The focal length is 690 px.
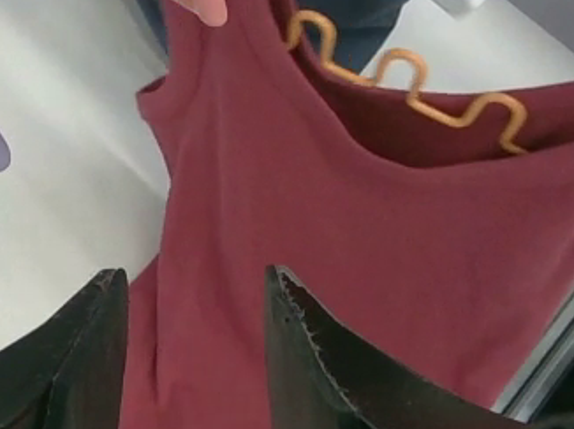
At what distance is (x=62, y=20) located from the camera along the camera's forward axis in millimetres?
618

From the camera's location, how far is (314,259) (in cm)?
36.1

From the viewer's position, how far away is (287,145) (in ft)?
1.069

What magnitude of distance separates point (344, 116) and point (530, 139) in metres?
0.079

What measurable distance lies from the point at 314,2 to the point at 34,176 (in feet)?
0.876

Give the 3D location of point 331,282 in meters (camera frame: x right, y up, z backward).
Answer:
(0.022, -0.035, -0.362)

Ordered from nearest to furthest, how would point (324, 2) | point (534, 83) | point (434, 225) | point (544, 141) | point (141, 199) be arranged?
1. point (544, 141)
2. point (434, 225)
3. point (324, 2)
4. point (141, 199)
5. point (534, 83)

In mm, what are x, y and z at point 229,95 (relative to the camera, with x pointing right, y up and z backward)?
(-27, 56, -321)

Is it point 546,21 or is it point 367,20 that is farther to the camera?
point 546,21

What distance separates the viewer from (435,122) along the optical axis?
1.048ft

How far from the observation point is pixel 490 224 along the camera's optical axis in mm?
318

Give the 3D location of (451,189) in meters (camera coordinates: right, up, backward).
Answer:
(0.071, 0.011, -0.313)

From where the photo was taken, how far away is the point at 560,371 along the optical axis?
23.53 inches

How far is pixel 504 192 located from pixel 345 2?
0.865ft

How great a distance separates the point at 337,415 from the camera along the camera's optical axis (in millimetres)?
75

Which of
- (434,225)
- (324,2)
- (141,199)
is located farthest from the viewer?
(141,199)

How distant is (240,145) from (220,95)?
0.087 feet

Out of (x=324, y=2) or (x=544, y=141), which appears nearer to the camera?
(x=544, y=141)

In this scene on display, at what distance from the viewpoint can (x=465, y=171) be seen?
309 mm

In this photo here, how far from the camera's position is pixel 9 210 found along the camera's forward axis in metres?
0.533

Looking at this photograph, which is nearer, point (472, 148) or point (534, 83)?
point (472, 148)

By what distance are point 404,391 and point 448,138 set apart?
0.250m

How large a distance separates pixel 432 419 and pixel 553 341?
58.5 centimetres
